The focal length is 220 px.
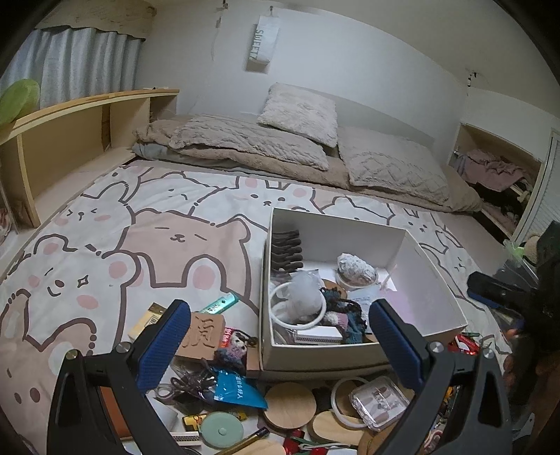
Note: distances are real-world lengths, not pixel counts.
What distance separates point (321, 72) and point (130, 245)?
1.244 meters

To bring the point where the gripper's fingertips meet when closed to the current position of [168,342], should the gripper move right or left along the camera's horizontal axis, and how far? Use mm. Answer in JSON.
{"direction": "left", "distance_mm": 50}

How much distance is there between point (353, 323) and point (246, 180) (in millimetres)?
612

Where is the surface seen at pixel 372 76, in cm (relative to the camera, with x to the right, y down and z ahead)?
(57.1, -98.1, 92.1)

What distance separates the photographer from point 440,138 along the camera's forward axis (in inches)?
44.34

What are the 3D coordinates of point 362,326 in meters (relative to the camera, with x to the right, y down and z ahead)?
(0.125, 0.127, 0.281)

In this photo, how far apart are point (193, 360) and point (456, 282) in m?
0.703

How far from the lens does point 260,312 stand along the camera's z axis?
29.1 cm

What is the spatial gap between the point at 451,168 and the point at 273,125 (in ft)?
4.394

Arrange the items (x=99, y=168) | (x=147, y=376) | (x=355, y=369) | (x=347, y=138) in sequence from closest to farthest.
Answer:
(x=147, y=376), (x=355, y=369), (x=99, y=168), (x=347, y=138)

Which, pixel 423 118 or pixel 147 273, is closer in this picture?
pixel 147 273

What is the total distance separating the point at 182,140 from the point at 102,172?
346 millimetres

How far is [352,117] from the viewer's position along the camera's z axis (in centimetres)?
109.8

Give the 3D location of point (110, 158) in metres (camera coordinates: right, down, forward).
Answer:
(-0.731, -0.354, 0.676)

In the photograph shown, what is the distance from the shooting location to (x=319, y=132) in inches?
35.97

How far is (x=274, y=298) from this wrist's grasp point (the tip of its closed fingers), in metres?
0.175

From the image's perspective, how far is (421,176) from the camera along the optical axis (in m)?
0.908

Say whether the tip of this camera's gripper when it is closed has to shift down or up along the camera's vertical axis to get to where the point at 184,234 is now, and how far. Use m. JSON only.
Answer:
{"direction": "up", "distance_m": 0.047}

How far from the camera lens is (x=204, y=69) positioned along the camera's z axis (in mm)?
893

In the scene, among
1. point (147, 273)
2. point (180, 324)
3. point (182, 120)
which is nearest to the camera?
point (180, 324)

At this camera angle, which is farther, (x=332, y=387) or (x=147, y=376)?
(x=332, y=387)

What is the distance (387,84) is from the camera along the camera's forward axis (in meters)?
0.942

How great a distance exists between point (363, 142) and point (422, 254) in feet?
2.657

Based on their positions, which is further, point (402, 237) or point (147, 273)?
point (402, 237)

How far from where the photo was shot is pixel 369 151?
91.5 centimetres

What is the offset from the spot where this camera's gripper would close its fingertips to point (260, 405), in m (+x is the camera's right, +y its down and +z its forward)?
(-0.020, 0.159, 0.065)

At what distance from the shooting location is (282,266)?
0.392 m
